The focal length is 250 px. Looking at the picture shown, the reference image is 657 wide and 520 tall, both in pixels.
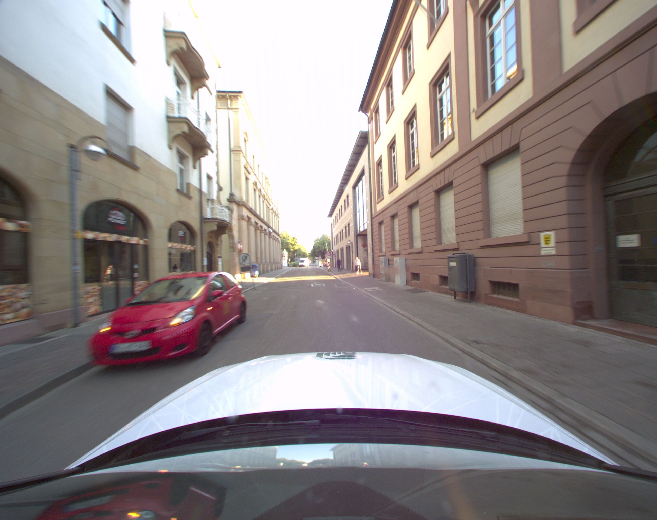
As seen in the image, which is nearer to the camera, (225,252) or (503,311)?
(503,311)

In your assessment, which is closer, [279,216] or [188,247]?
[188,247]

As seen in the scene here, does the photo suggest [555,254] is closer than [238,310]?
Yes

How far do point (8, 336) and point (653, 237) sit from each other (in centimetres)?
1227

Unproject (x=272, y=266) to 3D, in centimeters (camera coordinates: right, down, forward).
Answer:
(-1018, 127, 4109)

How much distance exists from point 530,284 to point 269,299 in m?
8.85

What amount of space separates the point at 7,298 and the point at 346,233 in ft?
95.9

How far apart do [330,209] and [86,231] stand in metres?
43.1

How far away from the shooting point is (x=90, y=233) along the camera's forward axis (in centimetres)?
728

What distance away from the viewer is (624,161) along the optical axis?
14.6 ft

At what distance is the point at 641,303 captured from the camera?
4.28 meters

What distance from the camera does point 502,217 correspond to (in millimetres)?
6739

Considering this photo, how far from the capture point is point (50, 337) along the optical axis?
18.1 feet

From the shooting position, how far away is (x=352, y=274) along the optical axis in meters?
24.1

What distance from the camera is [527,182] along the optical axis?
5.67 metres

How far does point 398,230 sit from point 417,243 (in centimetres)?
211

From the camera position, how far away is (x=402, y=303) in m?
8.17

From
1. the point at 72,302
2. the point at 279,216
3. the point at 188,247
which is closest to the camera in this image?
the point at 72,302

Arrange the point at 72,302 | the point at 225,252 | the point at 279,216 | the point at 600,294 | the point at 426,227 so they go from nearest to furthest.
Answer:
the point at 600,294 < the point at 72,302 < the point at 426,227 < the point at 225,252 < the point at 279,216

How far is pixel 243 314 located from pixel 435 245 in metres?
7.48

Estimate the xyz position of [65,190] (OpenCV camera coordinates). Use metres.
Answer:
(-6.94, -1.75, 6.38)

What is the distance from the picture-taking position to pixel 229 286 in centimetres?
600

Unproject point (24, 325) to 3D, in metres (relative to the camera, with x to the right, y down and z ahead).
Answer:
(-6.76, 1.45, 5.38)
